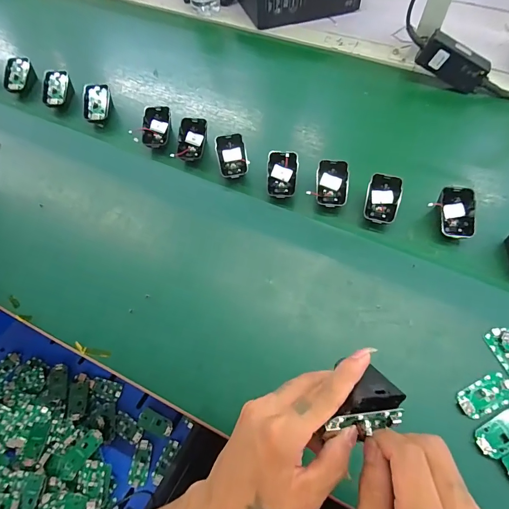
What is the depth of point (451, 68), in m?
0.578
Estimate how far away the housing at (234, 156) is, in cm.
53.6
